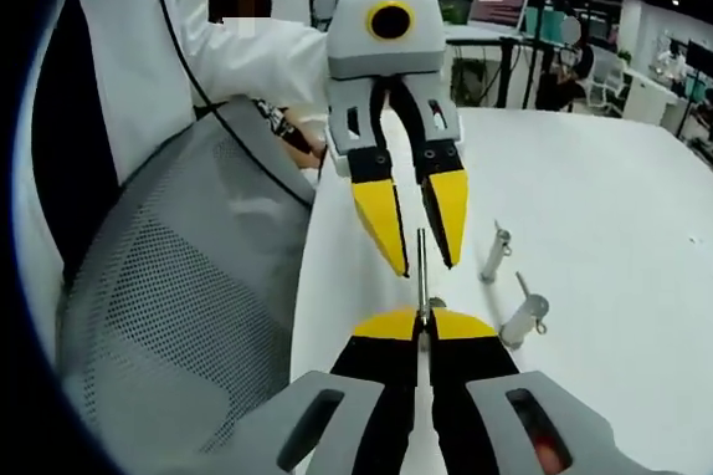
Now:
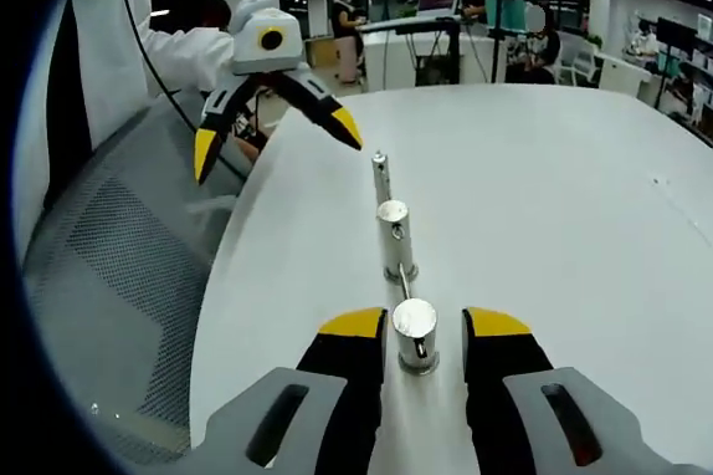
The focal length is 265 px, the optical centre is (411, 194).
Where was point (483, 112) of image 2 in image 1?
[548, 150]
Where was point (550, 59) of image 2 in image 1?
[583, 73]
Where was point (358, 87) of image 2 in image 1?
hidden
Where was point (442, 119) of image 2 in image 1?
[513, 157]
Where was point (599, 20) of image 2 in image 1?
[628, 34]
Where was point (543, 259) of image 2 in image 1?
[612, 322]
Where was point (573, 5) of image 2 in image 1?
[602, 15]
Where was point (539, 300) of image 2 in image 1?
[608, 359]
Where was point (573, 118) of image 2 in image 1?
[624, 162]
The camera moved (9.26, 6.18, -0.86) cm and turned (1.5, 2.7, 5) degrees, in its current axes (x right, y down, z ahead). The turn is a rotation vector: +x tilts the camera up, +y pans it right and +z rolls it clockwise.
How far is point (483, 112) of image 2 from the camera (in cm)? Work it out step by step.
Same point in image 1: (548, 150)
Lens distortion: too large to triangulate
Depth by eye: about 46.5 cm
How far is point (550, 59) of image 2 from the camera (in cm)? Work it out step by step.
Same point in image 1: (583, 73)
Lens distortion: too large to triangulate
Depth by eye: about 191.2 cm
